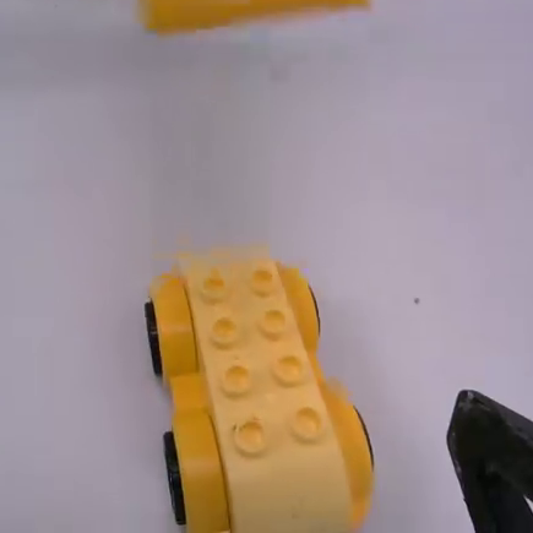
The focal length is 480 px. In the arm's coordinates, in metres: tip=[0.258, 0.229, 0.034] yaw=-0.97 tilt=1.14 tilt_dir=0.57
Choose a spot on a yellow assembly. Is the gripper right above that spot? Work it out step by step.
Yellow assembly: at (268, 447)
Where the gripper would land: (208, 477)
Gap right in the picture ≈ 0.016 m
Gap up in the picture ≈ 0.006 m
Picture right, in the arm's axes = (cos(yaw), sin(yaw)) = (cos(-0.97), sin(-0.97)) = (0.565, -0.825)
Picture up, in the arm's axes = (-sin(yaw), cos(yaw)) = (0.825, 0.565)
Move = gap right × picture right + gap up × picture up = 0.016 × (0.565, -0.825) + 0.006 × (0.825, 0.565) = (0.014, -0.010) m
Goal = tip + move = (0.258, 0.229) + (0.014, -0.010) = (0.272, 0.219) m
Length of the move = √(0.014² + (-0.010)²) = 0.017 m
Lined up (within 0.02 m)? 0.017 < 0.02, so yes
